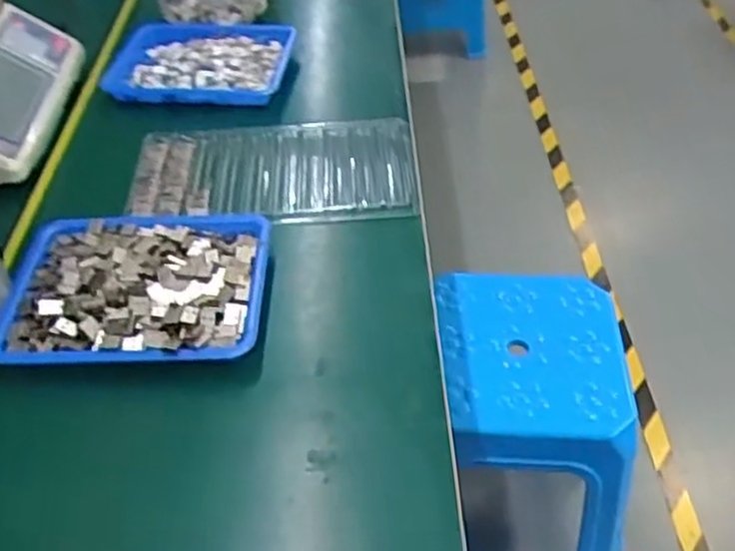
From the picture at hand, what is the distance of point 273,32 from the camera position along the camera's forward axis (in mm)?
989

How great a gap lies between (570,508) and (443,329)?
1.387 feet

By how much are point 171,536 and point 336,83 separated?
0.67 m

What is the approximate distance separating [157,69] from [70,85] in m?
0.11

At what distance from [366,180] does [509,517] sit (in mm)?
662

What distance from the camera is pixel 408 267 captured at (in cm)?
68.2

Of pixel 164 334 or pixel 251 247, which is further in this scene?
pixel 251 247

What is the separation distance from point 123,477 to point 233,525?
0.09 meters

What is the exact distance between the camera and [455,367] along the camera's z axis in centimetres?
97.0

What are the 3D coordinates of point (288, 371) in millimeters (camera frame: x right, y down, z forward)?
(-64, 77, 598)

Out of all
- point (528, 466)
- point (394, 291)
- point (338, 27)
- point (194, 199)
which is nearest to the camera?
point (394, 291)

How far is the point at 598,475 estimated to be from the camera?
0.92m

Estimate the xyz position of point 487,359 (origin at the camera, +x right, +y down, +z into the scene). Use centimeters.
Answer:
(15.9, 11.1, 98.5)

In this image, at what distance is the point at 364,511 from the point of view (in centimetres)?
49.7

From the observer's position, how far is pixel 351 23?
1079mm

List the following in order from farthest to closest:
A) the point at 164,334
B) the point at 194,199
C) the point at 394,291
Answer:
the point at 194,199 → the point at 394,291 → the point at 164,334

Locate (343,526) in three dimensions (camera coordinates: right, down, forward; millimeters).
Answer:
(-16, 163, 484)

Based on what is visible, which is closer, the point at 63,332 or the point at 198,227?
the point at 63,332

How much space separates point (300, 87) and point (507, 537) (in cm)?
78.6

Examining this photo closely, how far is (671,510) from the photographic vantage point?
1.30 meters

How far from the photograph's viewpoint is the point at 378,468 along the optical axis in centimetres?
53.1

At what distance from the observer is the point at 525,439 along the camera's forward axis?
0.90 meters

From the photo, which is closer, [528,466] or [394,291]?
[394,291]
